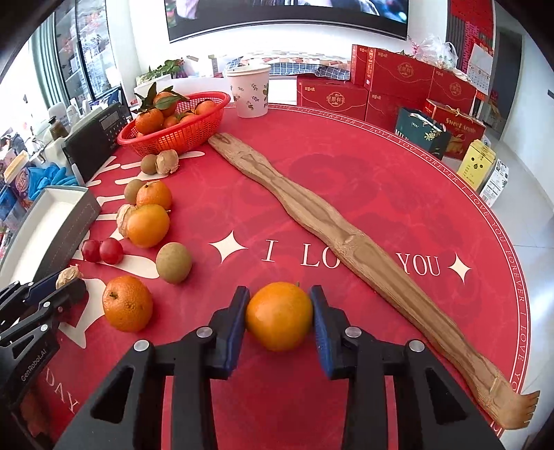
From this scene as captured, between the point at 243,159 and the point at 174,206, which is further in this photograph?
the point at 243,159

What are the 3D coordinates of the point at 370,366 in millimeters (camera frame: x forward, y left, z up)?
(56, -30, -43)

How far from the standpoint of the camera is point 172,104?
227 millimetres

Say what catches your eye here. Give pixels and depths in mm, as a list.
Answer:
- long wooden back scratcher (322, 222): 154 mm
- small orange (279, 316): 92 mm
- paper cup (250, 91): 263 mm

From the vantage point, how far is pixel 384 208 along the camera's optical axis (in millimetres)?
173

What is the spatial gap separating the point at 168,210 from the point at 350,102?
4.128 feet

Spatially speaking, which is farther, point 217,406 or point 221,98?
point 221,98

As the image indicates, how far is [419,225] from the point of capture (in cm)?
16.1

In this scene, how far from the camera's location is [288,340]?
0.301 ft

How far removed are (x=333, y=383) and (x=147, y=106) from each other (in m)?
0.368

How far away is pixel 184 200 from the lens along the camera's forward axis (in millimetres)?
189

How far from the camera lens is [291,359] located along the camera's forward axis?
0.106m

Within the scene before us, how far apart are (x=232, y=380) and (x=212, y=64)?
5.922ft

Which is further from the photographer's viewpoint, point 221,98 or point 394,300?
point 221,98

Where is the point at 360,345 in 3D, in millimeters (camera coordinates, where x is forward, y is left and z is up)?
(67, -30, -40)

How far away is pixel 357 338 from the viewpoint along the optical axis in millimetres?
71

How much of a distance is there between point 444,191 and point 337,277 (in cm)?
18.1

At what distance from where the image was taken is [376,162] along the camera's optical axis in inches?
8.57
